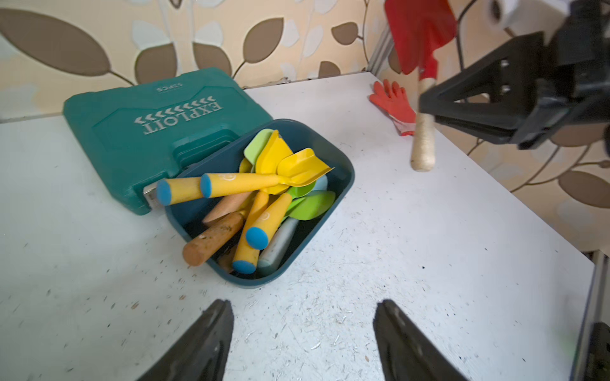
What left-right and up-down translation of the end effector aligns it with the shovel @ x=421, y=32, leaving depth alone? Round it.
0.12m right and 0.12m up
Please check if the fingers are aligned to the storage box @ x=301, y=244 within 0.03m. (yes/no)
no
How much does the wrist need to advance for the fingertips to be even with the storage box @ x=301, y=244? Round it.
0.13m
